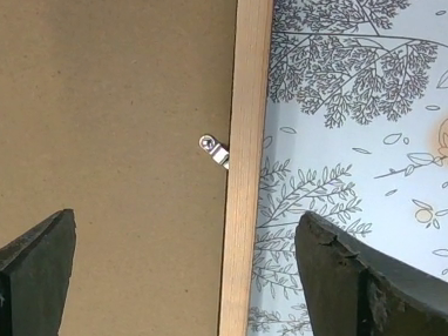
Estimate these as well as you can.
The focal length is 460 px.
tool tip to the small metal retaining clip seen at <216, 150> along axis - 0.077 metres
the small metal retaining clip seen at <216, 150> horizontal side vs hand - right
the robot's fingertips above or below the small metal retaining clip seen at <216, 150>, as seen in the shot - below
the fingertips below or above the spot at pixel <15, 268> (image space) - above
